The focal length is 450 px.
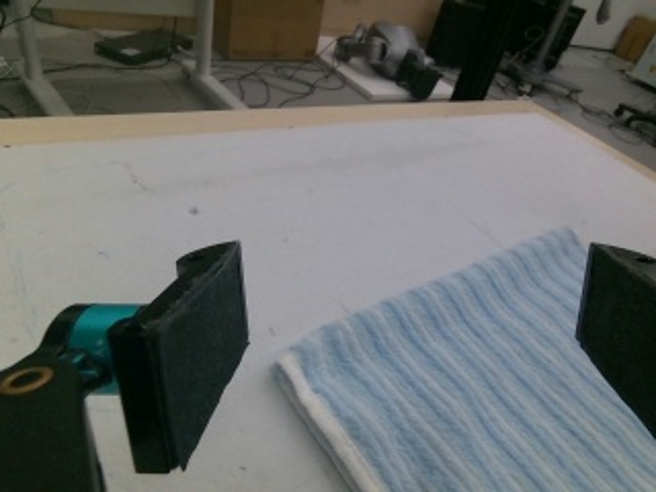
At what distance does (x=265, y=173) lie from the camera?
0.33 m

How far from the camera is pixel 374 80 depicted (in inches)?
93.96

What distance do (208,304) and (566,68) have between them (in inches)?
170.34

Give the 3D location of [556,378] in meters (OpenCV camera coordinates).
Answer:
(0.124, 0.072, 0.231)

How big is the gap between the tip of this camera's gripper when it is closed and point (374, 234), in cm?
18.9

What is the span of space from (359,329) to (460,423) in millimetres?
66

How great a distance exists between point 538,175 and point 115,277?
0.39 meters

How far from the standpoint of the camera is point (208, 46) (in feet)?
6.06

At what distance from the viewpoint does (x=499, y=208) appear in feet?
1.20

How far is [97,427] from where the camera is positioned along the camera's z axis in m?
0.17

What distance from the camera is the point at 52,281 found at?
0.22 metres

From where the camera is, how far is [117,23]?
6.893ft

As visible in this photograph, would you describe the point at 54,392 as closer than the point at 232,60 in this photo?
Yes

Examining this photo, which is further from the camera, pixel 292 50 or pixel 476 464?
pixel 292 50

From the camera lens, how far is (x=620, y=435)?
0.689 ft

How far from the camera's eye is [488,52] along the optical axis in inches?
55.04

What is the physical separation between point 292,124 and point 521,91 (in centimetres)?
311.5

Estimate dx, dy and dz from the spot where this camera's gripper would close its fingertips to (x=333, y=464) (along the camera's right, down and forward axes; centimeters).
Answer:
(-1.8, 7.9, 6.4)

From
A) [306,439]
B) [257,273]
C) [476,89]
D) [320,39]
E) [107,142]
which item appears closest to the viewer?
[306,439]

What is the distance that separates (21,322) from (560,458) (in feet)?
0.81

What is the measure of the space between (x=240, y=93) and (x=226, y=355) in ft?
6.79

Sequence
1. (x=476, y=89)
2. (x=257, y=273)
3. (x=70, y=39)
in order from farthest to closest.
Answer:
(x=70, y=39), (x=476, y=89), (x=257, y=273)

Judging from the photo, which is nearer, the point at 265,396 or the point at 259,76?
the point at 265,396

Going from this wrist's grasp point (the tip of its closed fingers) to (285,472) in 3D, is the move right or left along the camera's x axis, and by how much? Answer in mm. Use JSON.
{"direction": "left", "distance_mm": 36}

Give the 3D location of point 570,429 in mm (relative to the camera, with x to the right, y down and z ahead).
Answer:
(119, 90, 207)

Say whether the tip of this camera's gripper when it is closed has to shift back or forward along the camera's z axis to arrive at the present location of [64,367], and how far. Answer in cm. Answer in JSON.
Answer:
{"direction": "back", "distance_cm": 4.6}

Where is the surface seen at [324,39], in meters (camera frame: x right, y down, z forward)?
(-0.014, -1.251, 2.707)
